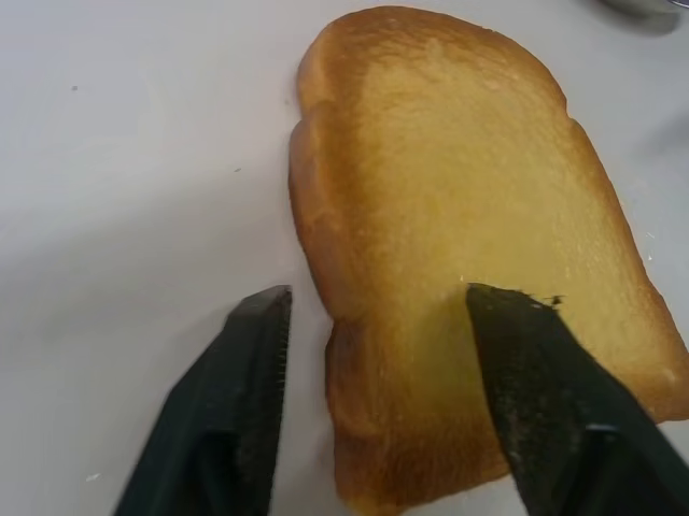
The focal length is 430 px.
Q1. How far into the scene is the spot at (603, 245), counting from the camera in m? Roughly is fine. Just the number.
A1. 0.13

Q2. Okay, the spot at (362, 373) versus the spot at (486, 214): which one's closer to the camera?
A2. spot at (362, 373)

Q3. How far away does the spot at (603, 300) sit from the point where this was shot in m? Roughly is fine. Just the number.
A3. 0.12

